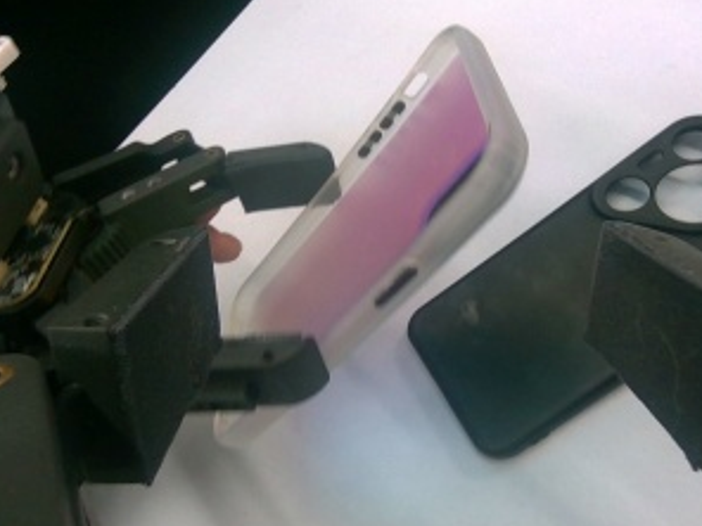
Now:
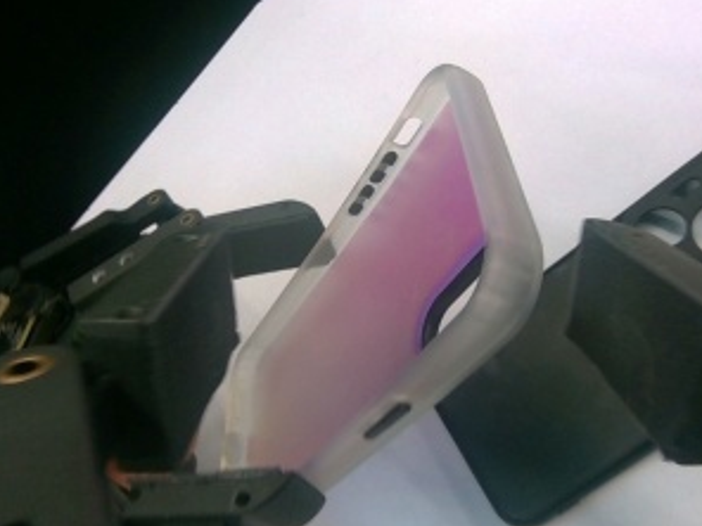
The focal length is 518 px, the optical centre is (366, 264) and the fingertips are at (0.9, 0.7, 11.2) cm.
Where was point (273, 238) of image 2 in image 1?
[288, 175]
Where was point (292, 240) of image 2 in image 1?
[306, 177]
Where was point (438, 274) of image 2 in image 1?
[443, 179]
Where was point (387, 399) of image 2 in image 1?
[398, 267]
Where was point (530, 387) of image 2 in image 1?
[507, 333]
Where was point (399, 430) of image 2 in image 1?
[406, 297]
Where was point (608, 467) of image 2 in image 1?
[576, 401]
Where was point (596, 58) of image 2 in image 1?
[574, 48]
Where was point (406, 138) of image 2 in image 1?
[414, 91]
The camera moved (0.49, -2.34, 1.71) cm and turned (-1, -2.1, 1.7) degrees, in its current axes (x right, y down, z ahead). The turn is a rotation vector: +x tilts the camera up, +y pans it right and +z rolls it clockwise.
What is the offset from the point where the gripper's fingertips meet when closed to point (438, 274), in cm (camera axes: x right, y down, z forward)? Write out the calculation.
Same point in image 1: (443, 179)
Lens distortion: small
Corrected for the turn = (443, 179) rotated by (1, 2.1, -1.7) degrees = (460, 167)
Shift in y = 167 - 274 = -107 px
Pixels from centre = 167 - 264 = -97 px
Depth = (focal length * move down - pixels from centre * move ahead) / shift = (518 * (-2.34) - (-97) * 1.71) / (-107) = (-1212.12 - (-165.87)) / (-107) = -1046.25 / (-107) = 9.8 cm
Right of the camera = (x - centre x) * depth / focal length = (438 - 366) * 9.8 / 518 = 1.4 cm
Down from the camera = (y - centre y) * depth / focal length = (274 - 264) * 9.8 / 518 = 0.2 cm
Offset = (right, down, depth) - fingertips = (1.4, 0.2, 9.8) - (0.9, 0.7, 11.2) = (0.5, -0.5, -1.4) cm
Between the fingers? yes
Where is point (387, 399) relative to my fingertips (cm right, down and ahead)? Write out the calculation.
Same point in image 1: (398, 267)
Lens distortion: small
Corrected for the turn = (398, 267) rotated by (1, 2.1, -1.7) degrees = (417, 257)
Shift in y = 257 - 399 = -142 px
Pixels from centre = 257 - 264 = -7 px
Depth = (focal length * move down - pixels from centre * move ahead) / shift = (518 * (-2.34) - (-7) * 1.71) / (-142) = (-1212.12 - (-11.97)) / (-142) = -1200.15 / (-142) = 8.5 cm
Right of the camera = (x - centre x) * depth / focal length = (387 - 366) * 8.5 / 518 = 0.3 cm
Down from the camera = (y - centre y) * depth / focal length = (399 - 264) * 8.5 / 518 = 2.2 cm
Offset = (right, down, depth) - fingertips = (0.3, 2.2, 8.5) - (0.9, 0.7, 11.2) = (-0.6, 1.5, -2.7) cm
Between the fingers? maybe
